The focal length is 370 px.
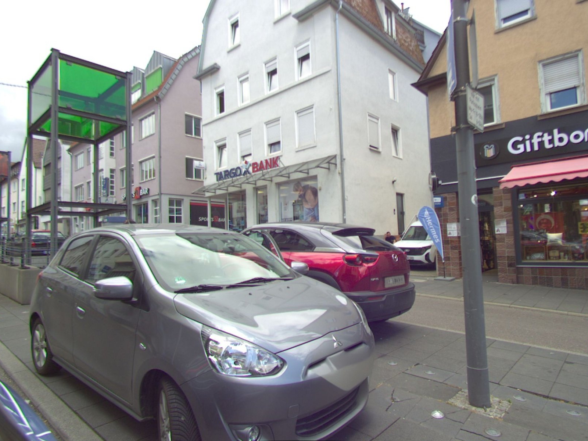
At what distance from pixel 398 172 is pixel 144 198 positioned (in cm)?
1735

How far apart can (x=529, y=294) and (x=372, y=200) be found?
8.32 m

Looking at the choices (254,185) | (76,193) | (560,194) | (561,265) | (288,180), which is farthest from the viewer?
(76,193)

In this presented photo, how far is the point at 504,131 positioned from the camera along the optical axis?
10.5 m

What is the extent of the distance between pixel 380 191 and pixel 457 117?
14.0m

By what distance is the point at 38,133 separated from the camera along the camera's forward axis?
1054 cm

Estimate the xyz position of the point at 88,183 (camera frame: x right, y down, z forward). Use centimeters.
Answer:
(-1852, -327, 3352)

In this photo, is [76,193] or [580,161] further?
[76,193]

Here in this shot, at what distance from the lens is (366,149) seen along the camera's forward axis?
16.2 metres

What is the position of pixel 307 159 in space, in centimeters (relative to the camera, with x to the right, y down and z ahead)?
(56, -251, 1553)

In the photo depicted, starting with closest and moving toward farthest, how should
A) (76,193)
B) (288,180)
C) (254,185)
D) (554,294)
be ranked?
(554,294) → (288,180) → (254,185) → (76,193)

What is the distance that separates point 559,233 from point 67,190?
42.3 m

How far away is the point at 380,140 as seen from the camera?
17191mm

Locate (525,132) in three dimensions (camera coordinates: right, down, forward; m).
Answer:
(6.51, -2.40, 10.11)

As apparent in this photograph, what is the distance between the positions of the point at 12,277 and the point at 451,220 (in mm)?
11442

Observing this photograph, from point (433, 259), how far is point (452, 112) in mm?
9538

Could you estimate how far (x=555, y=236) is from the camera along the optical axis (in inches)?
383

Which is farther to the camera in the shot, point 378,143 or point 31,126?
point 378,143

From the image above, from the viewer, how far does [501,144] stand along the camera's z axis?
10.4 meters

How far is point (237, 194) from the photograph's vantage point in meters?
19.6

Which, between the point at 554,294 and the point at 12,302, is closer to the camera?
the point at 12,302

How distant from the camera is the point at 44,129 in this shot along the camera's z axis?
10.6 m

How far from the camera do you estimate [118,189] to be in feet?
95.1
